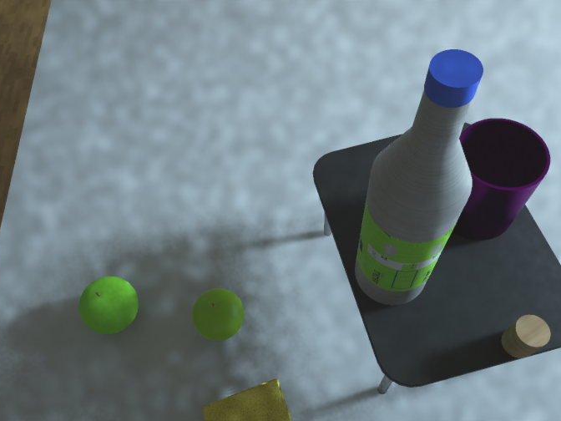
Checking: how far is the mug @ [502, 165] from my camera right now? I need it in centimeters.
57.2 centimeters
Distance from the cylinder @ [526, 336] to point [465, 269]? I need it in centimeters.
9.9 centimeters
Tell me which of point [465, 269] and the cylinder @ [526, 336] sits nearer to the lens.
The cylinder @ [526, 336]
Quick one: depth of point [449, 309]? I need it in centimeters.
53.4 centimeters
depth of the bottle @ [418, 186]
I need it in centimeters.
36.2 centimeters
